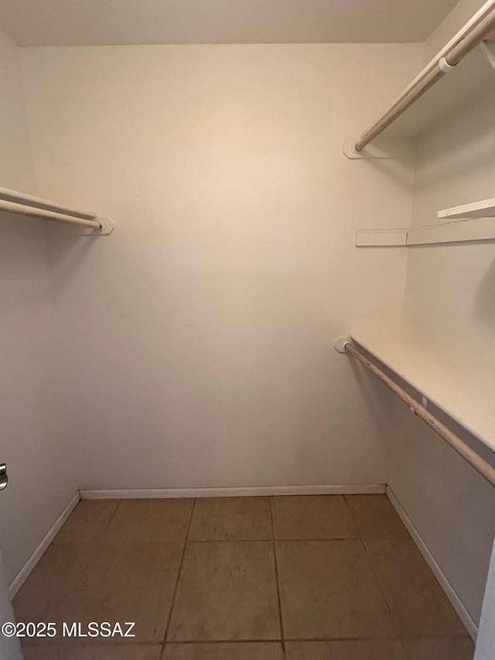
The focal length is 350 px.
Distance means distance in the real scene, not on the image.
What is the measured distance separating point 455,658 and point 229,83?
234 centimetres

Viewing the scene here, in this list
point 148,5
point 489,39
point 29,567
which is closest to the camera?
point 489,39

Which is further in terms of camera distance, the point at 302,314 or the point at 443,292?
the point at 302,314

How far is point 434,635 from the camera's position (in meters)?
1.25

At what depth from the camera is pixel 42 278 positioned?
5.46 feet

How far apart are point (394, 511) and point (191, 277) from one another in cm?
158

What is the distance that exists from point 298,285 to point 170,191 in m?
0.74

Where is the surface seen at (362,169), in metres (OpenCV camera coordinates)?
(0.52, -0.73, 1.61)

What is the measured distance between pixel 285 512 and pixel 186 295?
4.00 ft

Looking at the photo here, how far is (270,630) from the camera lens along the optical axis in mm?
1274

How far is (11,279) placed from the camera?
1.46 m

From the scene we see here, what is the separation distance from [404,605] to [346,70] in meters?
2.19

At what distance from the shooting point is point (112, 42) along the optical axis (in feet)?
4.88

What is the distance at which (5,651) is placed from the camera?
90 centimetres

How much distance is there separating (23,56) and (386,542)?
8.79 ft

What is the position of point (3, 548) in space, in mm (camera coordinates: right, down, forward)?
(-956, 857, 1386)

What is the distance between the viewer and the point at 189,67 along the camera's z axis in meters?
1.53

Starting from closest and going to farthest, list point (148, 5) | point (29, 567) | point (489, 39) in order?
point (489, 39) → point (148, 5) → point (29, 567)

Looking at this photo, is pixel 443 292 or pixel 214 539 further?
pixel 214 539

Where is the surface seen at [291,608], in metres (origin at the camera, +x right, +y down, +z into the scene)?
(0.17, 1.06, 1.35)

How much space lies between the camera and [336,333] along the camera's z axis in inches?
69.5

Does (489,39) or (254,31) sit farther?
(254,31)

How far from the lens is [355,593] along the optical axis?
1399 millimetres
